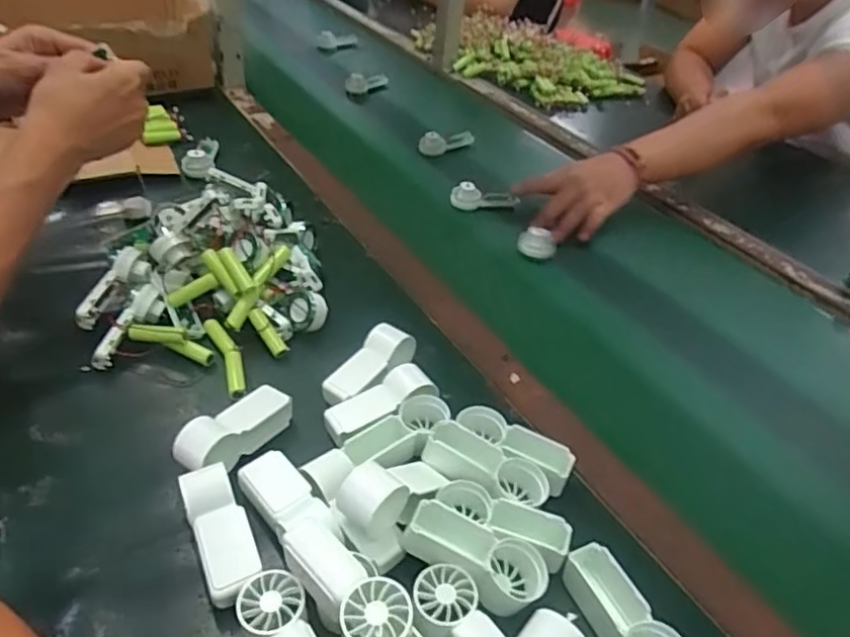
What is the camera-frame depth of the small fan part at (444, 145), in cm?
96.5
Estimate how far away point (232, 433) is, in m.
0.46
